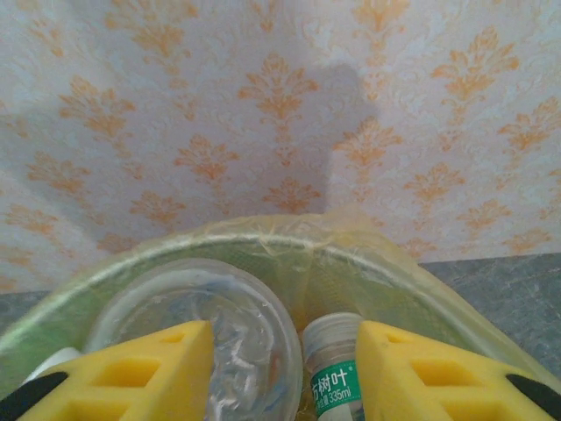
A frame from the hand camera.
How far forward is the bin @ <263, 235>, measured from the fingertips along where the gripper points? About 0.083 m, forward only.
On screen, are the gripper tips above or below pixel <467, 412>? In the frame, the gripper tips are above pixel <467, 412>.
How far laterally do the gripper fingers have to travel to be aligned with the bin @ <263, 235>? 0.011 m left, approximately.
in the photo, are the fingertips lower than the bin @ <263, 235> Yes.
